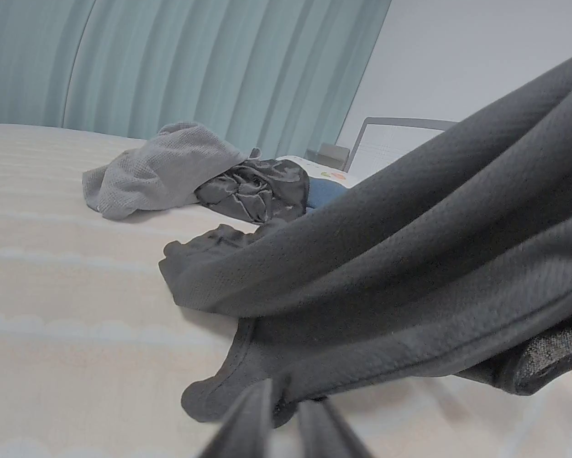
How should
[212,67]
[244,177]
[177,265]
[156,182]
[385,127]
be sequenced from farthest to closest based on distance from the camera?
[212,67], [385,127], [244,177], [156,182], [177,265]

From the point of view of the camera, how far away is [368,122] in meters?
1.236

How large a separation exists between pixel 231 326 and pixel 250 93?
1.478m

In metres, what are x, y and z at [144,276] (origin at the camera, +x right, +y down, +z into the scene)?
(-0.115, 0.036, 0.171)

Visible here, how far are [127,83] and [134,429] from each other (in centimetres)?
160.6

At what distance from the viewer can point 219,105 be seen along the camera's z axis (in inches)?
51.22

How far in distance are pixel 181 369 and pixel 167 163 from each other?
256 millimetres

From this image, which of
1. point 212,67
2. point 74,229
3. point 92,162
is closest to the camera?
point 74,229

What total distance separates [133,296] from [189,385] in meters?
0.081

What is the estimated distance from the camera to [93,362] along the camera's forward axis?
0.297 feet

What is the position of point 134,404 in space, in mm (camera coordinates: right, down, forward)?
(-73, 81, 81)

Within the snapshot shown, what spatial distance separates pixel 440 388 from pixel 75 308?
0.922 feet

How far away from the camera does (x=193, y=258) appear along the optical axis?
0.167 meters

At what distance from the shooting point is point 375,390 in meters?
0.134

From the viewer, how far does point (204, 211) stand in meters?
0.352

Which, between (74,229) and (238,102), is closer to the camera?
(74,229)

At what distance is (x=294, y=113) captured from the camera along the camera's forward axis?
1.495 meters

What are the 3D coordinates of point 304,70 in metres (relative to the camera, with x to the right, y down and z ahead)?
(0.114, -1.002, 1.371)

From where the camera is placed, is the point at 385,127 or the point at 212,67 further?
the point at 212,67

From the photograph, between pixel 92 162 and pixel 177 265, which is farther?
pixel 92 162

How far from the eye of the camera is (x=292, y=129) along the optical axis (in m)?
1.545

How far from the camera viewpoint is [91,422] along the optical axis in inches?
2.49

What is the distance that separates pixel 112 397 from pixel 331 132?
174.7 centimetres
